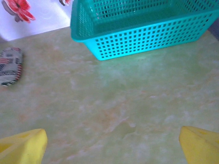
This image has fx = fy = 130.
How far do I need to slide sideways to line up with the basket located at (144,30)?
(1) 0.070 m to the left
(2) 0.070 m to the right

2

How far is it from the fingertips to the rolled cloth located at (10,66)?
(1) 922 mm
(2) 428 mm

2

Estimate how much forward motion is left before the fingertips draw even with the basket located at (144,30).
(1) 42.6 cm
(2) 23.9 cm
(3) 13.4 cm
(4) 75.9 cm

2

